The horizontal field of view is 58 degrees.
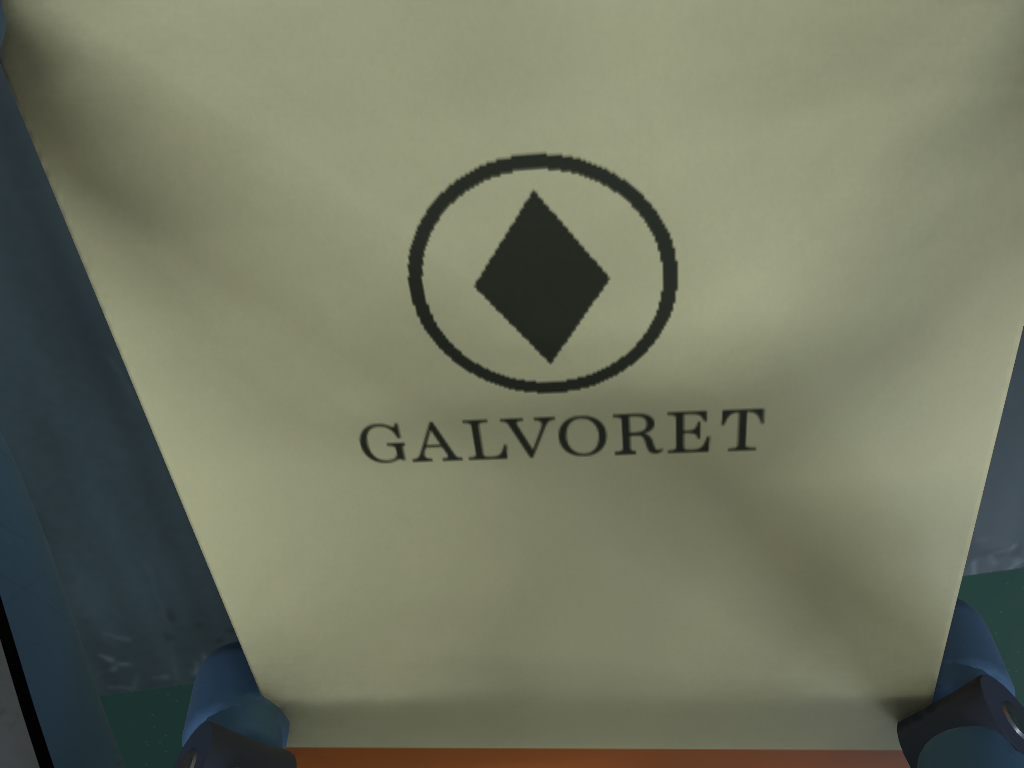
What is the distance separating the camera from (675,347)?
0.115 metres

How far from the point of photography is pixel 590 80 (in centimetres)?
9.7

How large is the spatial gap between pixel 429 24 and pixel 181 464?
0.073 m

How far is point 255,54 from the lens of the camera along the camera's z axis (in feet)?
0.322

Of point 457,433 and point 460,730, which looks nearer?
point 457,433

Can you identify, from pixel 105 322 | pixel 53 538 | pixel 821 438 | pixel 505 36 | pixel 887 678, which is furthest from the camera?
pixel 53 538

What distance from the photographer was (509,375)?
0.392 ft

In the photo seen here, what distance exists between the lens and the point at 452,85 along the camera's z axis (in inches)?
3.87

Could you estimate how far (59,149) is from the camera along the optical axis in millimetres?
106

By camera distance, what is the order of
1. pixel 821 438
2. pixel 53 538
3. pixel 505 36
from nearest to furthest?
pixel 505 36 → pixel 821 438 → pixel 53 538

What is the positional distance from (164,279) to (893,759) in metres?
0.142

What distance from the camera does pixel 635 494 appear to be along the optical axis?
12.9 cm

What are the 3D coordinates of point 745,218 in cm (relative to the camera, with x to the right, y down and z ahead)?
(2.7, -1.9, 10.4)

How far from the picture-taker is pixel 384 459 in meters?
0.129

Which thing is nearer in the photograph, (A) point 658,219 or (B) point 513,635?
(A) point 658,219

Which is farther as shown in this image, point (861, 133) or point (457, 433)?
point (457, 433)

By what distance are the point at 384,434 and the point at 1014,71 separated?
0.086m

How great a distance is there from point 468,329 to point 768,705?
0.087 m

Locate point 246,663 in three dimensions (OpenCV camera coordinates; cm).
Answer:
(-4.9, 5.1, 16.7)

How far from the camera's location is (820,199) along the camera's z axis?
0.336 ft

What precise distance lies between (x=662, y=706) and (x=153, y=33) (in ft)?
0.415

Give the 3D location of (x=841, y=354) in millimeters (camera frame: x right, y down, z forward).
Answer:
(41, -4, 114)
